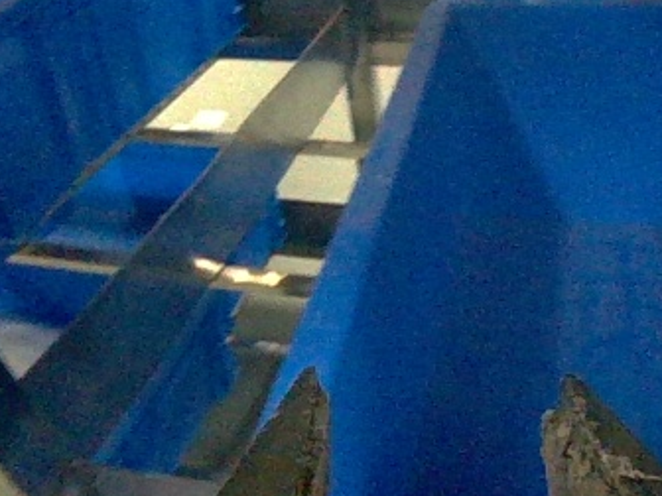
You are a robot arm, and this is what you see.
Query: Give the depth of point (77, 394) relative to the camera. Answer in inches. Tell me briefly.
Result: Point (77, 394) has a depth from the camera of 18.6 inches.
Query: Give the depth of point (655, 262) relative to the camera. Answer in inches. Tell me briefly.
Result: Point (655, 262) has a depth from the camera of 21.5 inches.
Query: Give the depth of point (601, 435) relative to the camera. Answer in inches. Tell me briefly.
Result: Point (601, 435) has a depth from the camera of 3.3 inches.
Query: Give the depth of point (103, 154) relative to the camera. Answer in inches. Tell me briefly.
Result: Point (103, 154) has a depth from the camera of 30.0 inches.
Query: Give the depth of point (410, 113) relative to the camera. Answer in inches. Tell me briefly.
Result: Point (410, 113) has a depth from the camera of 15.8 inches.
